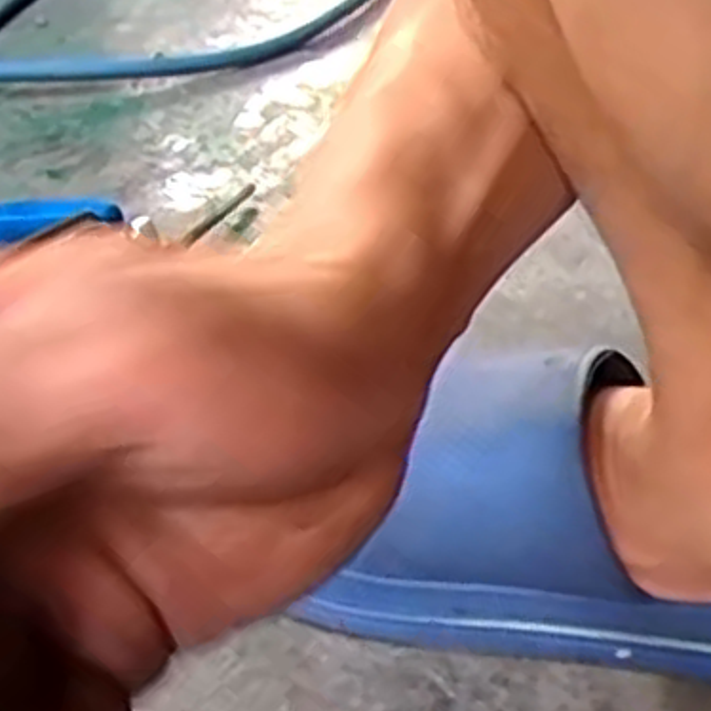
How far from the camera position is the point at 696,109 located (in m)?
0.213

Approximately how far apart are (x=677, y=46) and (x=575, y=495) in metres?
0.247

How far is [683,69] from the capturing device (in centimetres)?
20.8

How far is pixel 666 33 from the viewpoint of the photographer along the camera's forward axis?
0.669ft

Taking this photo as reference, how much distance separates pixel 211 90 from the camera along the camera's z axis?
2.646 ft

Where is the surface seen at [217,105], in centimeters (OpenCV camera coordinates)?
(-9.3, -16.9, 78.8)

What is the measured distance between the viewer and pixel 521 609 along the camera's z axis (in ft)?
1.400

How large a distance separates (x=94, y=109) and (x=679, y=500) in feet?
1.777

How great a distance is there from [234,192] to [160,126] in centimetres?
11.2

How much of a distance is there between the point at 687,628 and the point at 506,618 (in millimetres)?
62

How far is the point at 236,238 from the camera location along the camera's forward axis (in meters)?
0.667

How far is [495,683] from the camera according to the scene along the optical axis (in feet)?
1.405

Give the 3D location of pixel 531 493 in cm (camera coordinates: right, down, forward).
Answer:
(6.3, 5.0, 42.9)

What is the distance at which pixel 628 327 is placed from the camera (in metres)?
0.611

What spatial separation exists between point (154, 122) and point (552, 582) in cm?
46.9

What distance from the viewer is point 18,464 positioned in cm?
16.6

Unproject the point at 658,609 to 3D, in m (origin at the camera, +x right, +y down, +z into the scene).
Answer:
(0.107, 0.090, 0.422)
